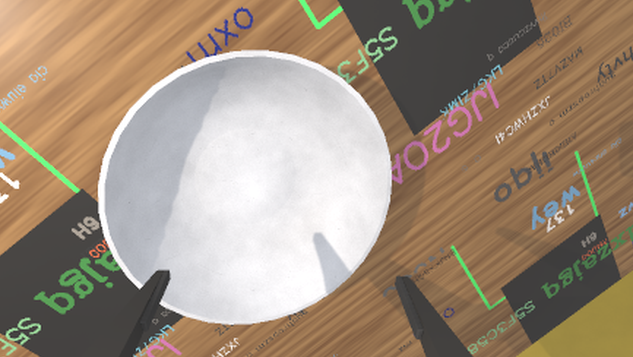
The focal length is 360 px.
A straight line from the bowl at pixel (246, 186) to the spot at pixel (307, 130) would be 0.06 m long.
From the lens, the bowl at pixel (246, 186) is about 0.26 m away.
Measured from the camera, the spot at pixel (407, 41) is 0.26 m away.
